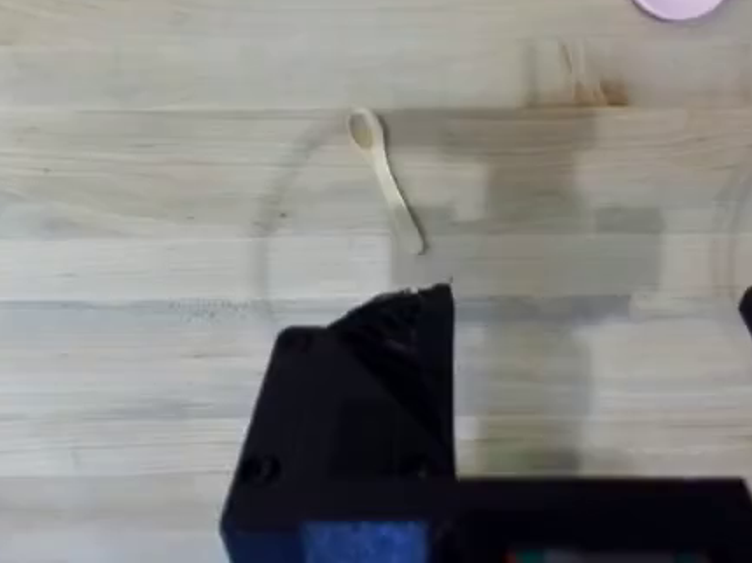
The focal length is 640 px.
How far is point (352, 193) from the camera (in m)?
0.459
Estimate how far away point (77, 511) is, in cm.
48.9
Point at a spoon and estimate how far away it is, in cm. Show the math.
Location: (364, 125)
Edge pixels: (356, 109), (422, 251)
Span in the image = sqrt((422 - 356)^2 + (251 - 109)^2) = 157 px
True span: about 11.2 cm
Distance from the camera = focal length * true span / span in the image = 640 * 11.2 / 157 = 45.7 cm
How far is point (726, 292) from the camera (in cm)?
47.1
